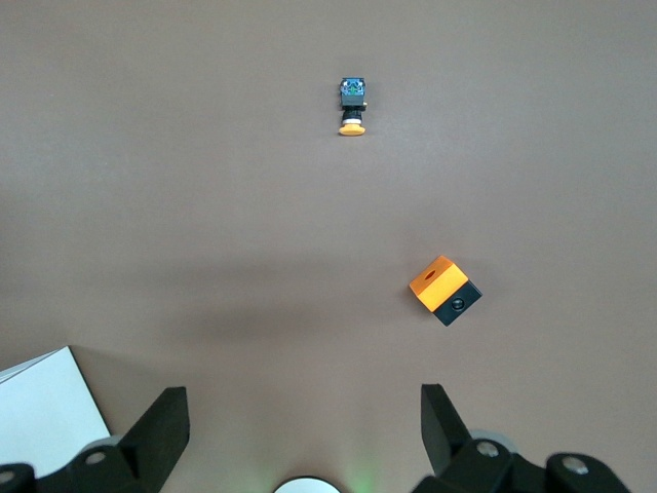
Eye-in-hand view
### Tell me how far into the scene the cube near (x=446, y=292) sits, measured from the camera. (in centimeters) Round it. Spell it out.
fifty-seven centimetres

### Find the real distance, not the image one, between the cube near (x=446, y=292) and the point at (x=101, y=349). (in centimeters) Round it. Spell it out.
fifty-eight centimetres

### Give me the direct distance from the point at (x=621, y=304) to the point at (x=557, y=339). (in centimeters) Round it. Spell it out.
eleven centimetres

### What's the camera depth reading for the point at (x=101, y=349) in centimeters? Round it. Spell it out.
sixty-eight centimetres

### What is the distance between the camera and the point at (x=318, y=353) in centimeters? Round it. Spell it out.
sixty-seven centimetres

